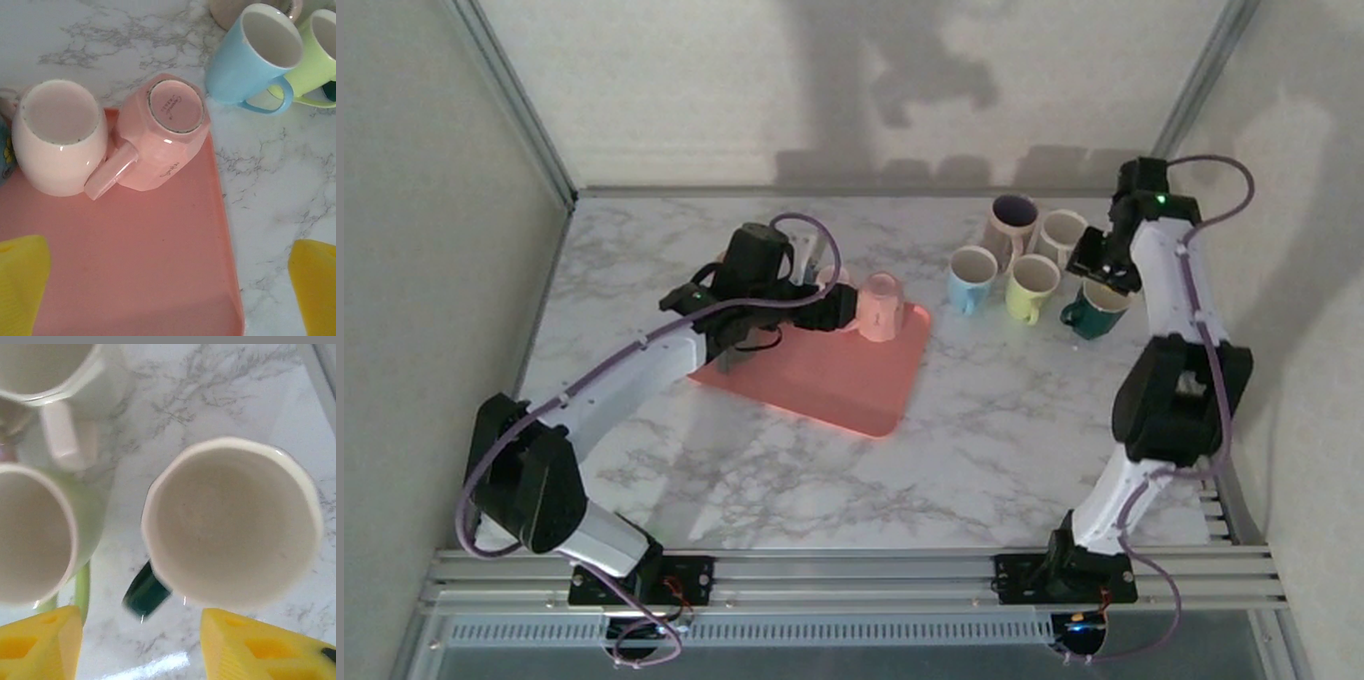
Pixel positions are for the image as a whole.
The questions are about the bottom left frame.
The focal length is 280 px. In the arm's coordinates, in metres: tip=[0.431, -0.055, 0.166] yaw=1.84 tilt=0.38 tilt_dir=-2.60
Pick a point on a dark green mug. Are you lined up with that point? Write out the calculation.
Dark green mug: at (234, 522)
Where the gripper would land: (153, 572)
Gap right in the picture ≈ 0.062 m
Gap up in the picture ≈ 0.020 m
Picture right, in the arm's axes = (cos(yaw), sin(yaw)) = (cos(1.84), sin(1.84)) = (-0.266, 0.964)
Picture up, in the arm's axes = (-sin(yaw), cos(yaw)) = (-0.964, -0.266)
Move = gap right × picture right + gap up × picture up = 0.062 × (-0.266, 0.964) + 0.020 × (-0.964, -0.266) = (-0.036, 0.054) m
New position = tip + move = (0.431, -0.055) + (-0.036, 0.054) = (0.395, -0.001) m
Length of the move = √((-0.036)² + 0.054²) = 0.065 m
Lined up (within 0.02 m)? 0.065 ≥ 0.02, so no
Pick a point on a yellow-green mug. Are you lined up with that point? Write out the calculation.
Yellow-green mug: at (10, 532)
Where the gripper would land: (153, 572)
Gap right in the picture ≈ -0.106 m
Gap up in the picture ≈ 0.016 m
Picture right, in the arm's axes = (cos(yaw), sin(yaw)) = (cos(1.84), sin(1.84)) = (-0.266, 0.964)
Picture up, in the arm's axes = (-sin(yaw), cos(yaw)) = (-0.964, -0.266)
Move = gap right × picture right + gap up × picture up = -0.106 × (-0.266, 0.964) + 0.016 × (-0.964, -0.266) = (0.013, -0.106) m
New position = tip + move = (0.431, -0.055) + (0.013, -0.106) = (0.444, -0.161) m
Length of the move = √(0.013² + (-0.106)²) = 0.107 m
Lined up (within 0.02 m)? 0.107 ≥ 0.02, so no
